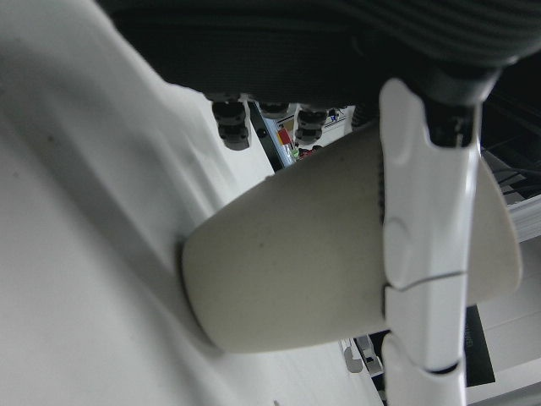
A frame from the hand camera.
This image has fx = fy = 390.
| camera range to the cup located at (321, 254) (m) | 0.11 |
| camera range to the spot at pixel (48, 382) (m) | 0.08 |
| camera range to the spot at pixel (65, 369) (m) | 0.08 |
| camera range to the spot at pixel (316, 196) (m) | 0.12 |
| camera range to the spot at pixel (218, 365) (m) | 0.15 |
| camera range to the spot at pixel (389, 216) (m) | 0.09 |
